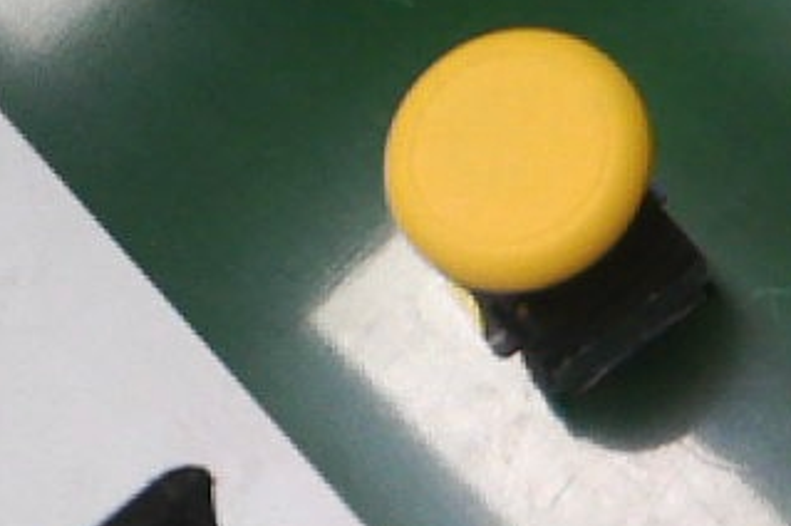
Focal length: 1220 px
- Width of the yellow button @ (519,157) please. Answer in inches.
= 1.5
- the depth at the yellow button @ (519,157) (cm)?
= 17.2
